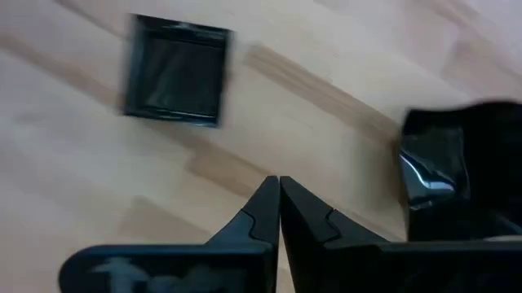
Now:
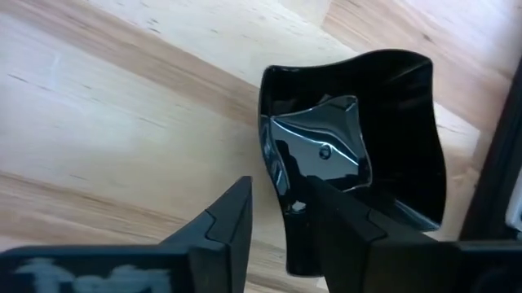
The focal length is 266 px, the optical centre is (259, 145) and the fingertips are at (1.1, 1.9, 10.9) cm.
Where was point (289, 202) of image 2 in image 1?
[418, 201]
